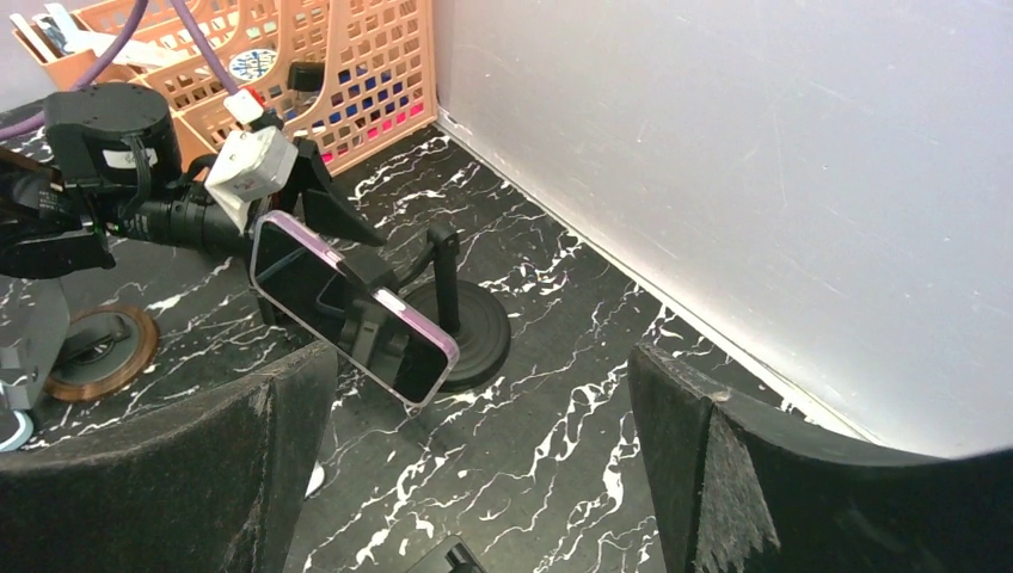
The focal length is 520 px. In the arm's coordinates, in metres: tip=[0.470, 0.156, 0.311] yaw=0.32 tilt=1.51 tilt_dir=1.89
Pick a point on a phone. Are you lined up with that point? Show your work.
Phone: pixel (381, 333)
Going straight down, the gripper lands at: (472, 548)
Error right in the picture ~ -0.060 m
Error up in the picture ~ 0.098 m
Picture right, in the arm's axes = (cos(yaw), sin(yaw)) = (cos(0.32), sin(0.32)) = (0.949, 0.315)
Picture up, in the arm's axes = (-sin(yaw), cos(yaw)) = (-0.315, 0.949)
Move = error right * picture right + error up * picture up = -0.060 * (0.949, 0.315) + 0.098 * (-0.315, 0.949) = (-0.088, 0.074) m
Goal = tip + move = (0.470, 0.156) + (-0.088, 0.074) = (0.382, 0.230) m
Distance to move = sqrt((-0.088)**2 + 0.074**2) = 0.115 m
Lined up (within 0.02 m)? 0.115 >= 0.02, so no
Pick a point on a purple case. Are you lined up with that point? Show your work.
Purple case: pixel (276, 217)
Going straight down, the gripper lands at: (472, 548)
Error right in the picture ~ -0.125 m
Error up in the picture ~ 0.150 m
Picture right, in the arm's axes = (cos(yaw), sin(yaw)) = (cos(0.32), sin(0.32)) = (0.949, 0.315)
Picture up, in the arm's axes = (-sin(yaw), cos(yaw)) = (-0.315, 0.949)
Move = error right * picture right + error up * picture up = -0.125 * (0.949, 0.315) + 0.150 * (-0.315, 0.949) = (-0.166, 0.103) m
Goal = tip + move = (0.470, 0.156) + (-0.166, 0.103) = (0.304, 0.259) m
Distance to move = sqrt((-0.166)**2 + 0.103**2) = 0.195 m
Lined up (within 0.02 m)? 0.195 >= 0.02, so no
